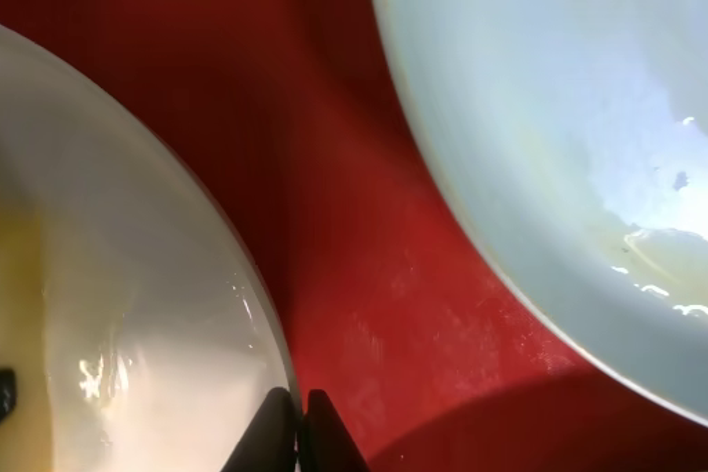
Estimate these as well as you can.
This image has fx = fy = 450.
claw alignment to the white plate @ [570, 97] = Right 4.9 centimeters, up 6.2 centimeters.
gripper approach distance the white plate @ [570, 97] = 1.1 centimeters.
